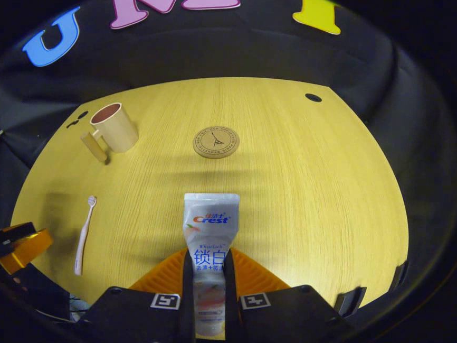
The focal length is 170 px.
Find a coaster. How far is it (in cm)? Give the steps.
Position in the image: (216, 142)
Opposite edges: (193, 142), (239, 142)
Span in pixels = 239 - 193 = 46 px
True span ≈ 9.1 cm
Depth = focal length · true span / span in pixels = 170 · 9.1 / 46 = 33.6 cm
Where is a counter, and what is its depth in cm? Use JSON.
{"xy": [317, 193], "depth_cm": 24.4}
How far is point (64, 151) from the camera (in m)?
0.404
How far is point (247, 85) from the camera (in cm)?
46.3
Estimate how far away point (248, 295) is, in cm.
6.3
